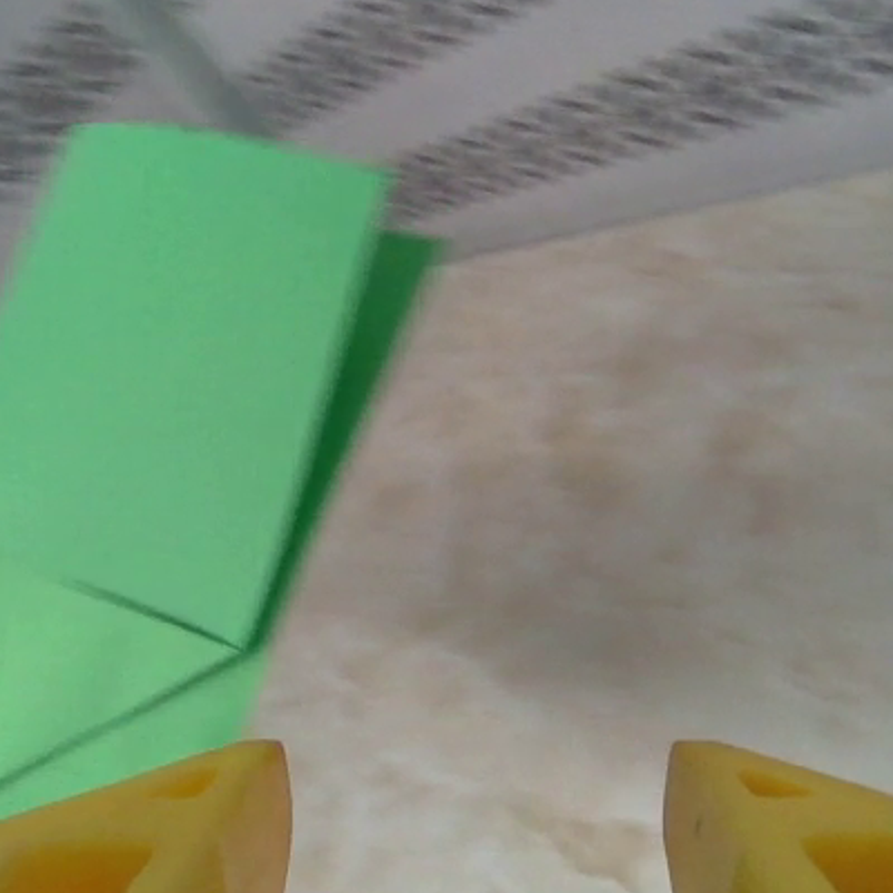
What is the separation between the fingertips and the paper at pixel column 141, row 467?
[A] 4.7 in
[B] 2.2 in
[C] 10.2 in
[A] 4.7 in
